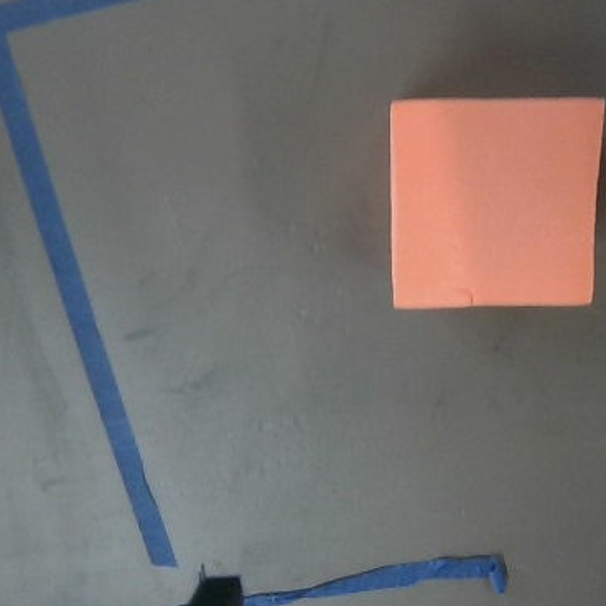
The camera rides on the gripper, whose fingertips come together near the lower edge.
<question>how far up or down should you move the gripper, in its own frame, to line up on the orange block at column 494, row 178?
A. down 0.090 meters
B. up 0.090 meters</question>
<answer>B. up 0.090 meters</answer>
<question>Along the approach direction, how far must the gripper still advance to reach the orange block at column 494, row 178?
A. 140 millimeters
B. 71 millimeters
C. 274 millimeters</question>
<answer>B. 71 millimeters</answer>
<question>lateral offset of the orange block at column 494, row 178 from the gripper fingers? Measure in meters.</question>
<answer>Right 0.010 meters.</answer>
